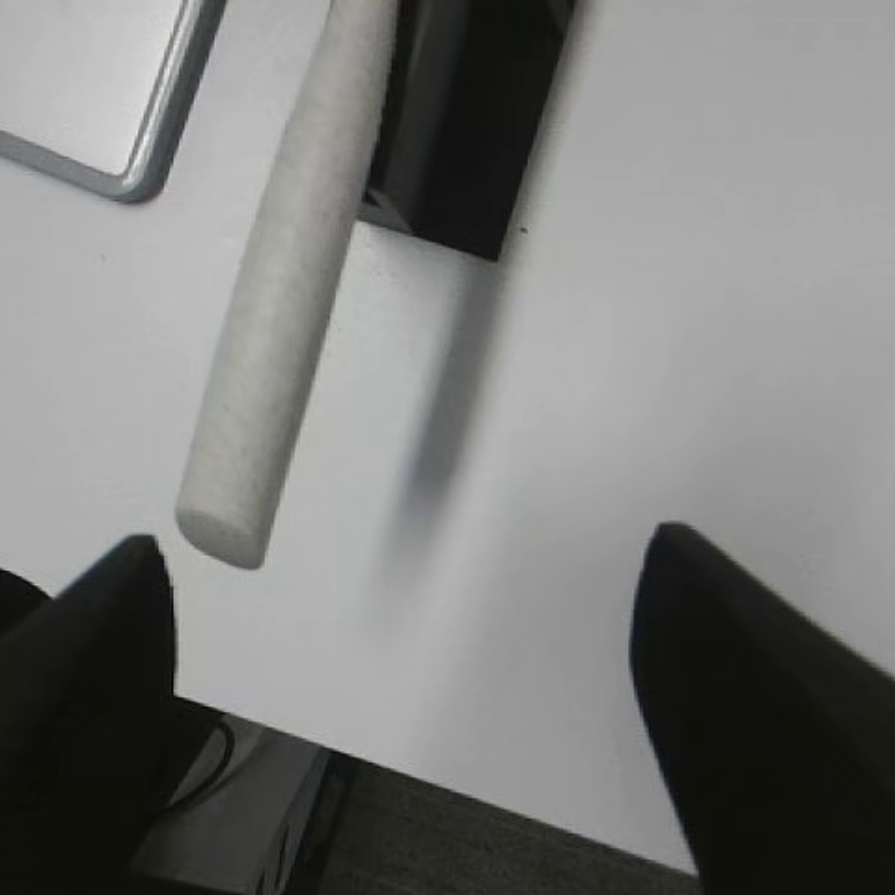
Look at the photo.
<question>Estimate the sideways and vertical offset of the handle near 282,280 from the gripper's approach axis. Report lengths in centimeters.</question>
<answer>2.2 left / 2.4 up</answer>
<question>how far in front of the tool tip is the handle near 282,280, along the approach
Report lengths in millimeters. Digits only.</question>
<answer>72</answer>
